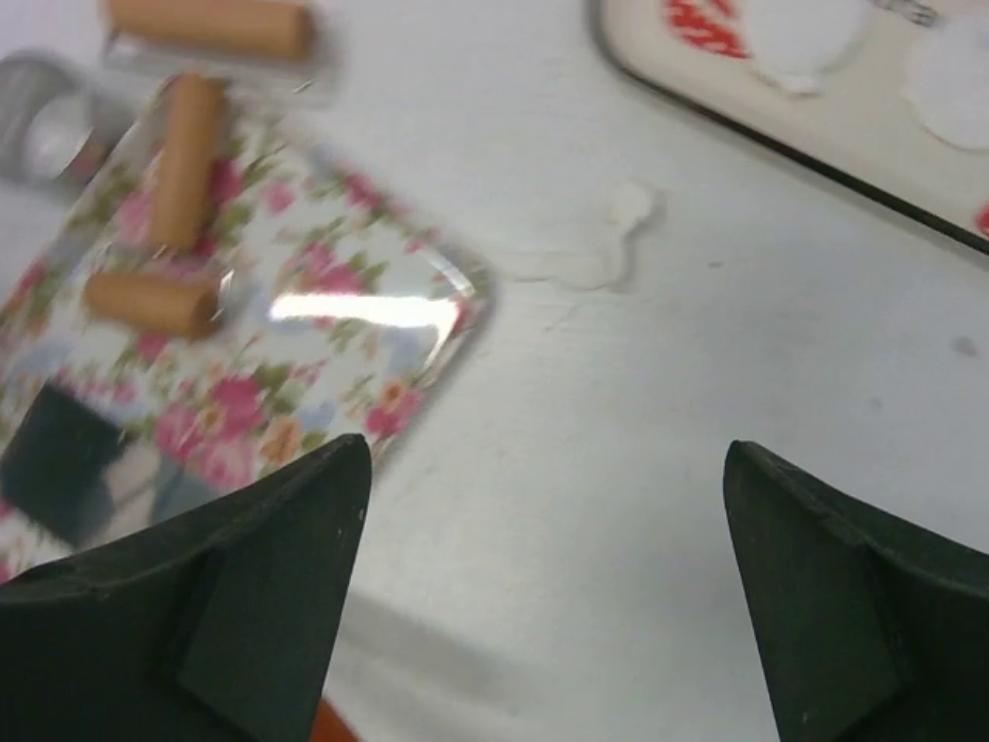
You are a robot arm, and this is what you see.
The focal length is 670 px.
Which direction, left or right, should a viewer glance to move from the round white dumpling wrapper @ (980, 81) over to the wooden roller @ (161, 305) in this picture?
Left
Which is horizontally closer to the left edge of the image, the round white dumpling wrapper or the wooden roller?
The wooden roller
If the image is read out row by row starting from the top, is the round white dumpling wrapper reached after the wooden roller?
No
